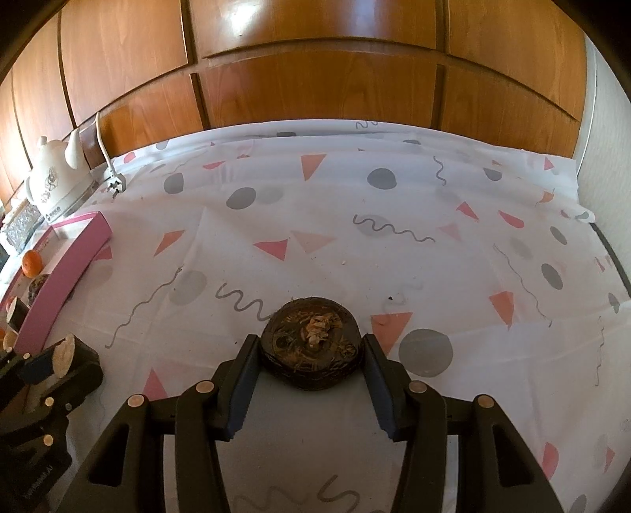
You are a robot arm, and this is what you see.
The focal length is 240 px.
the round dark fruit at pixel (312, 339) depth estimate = 0.099 m.
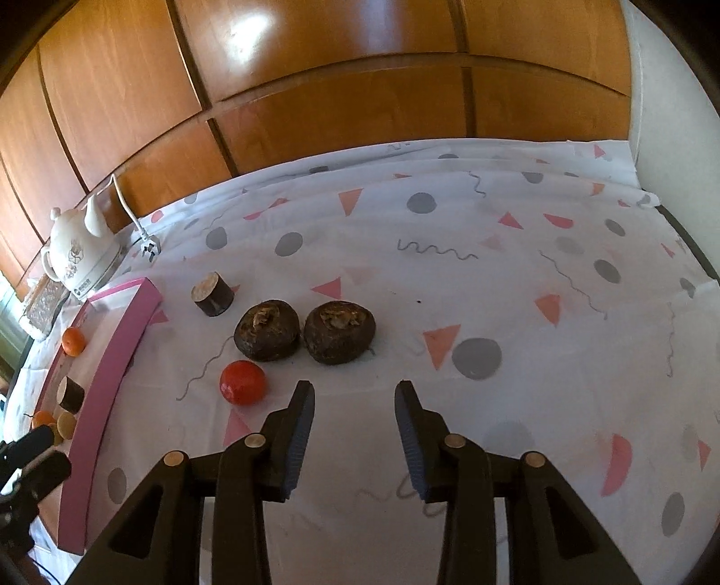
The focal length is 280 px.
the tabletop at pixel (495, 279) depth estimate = 0.185 m.
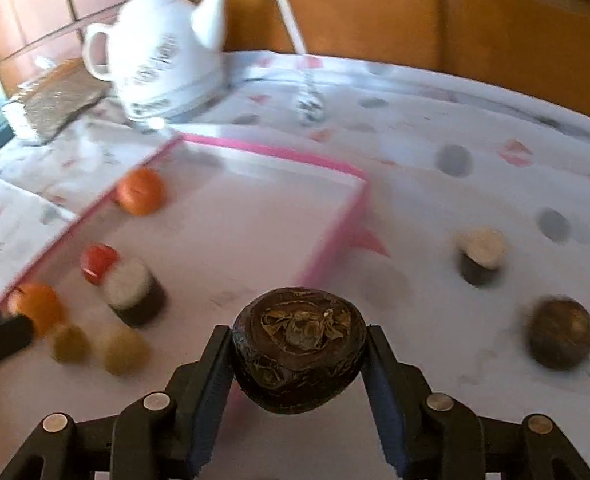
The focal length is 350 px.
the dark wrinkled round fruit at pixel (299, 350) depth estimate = 0.097 m.
